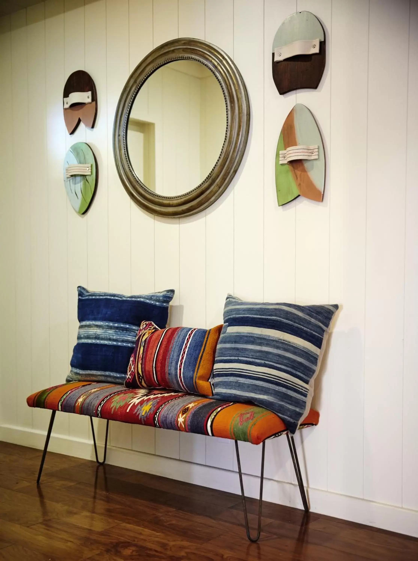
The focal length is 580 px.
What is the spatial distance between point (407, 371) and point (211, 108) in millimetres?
1508

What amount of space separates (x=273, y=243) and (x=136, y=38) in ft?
4.57

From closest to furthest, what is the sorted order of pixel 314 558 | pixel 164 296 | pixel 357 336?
pixel 314 558 → pixel 357 336 → pixel 164 296

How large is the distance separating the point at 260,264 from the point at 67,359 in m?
1.41

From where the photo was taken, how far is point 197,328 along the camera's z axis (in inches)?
105

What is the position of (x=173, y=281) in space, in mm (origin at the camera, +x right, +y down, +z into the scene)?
(-181, 7, 3004)

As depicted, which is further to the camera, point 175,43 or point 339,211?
point 175,43

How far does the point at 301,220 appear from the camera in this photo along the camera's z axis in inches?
101

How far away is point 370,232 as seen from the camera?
237 centimetres

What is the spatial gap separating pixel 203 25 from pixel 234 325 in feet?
4.94

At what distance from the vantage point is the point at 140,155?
308 cm

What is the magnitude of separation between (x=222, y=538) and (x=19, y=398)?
197 centimetres

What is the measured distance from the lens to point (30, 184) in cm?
362

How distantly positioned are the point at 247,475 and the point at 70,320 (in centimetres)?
140

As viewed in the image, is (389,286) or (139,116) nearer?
(389,286)

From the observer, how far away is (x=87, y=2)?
10.9 feet

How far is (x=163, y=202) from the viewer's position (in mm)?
2971

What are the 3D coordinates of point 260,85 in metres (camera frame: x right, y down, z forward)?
(0.24, -0.90, 2.68)

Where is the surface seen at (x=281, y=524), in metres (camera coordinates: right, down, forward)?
(0.29, 0.98, 2.33)

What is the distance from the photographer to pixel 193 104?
2875 millimetres

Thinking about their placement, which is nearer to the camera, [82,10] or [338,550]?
[338,550]

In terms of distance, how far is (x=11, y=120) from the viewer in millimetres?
3711

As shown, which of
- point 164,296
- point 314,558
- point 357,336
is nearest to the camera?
point 314,558
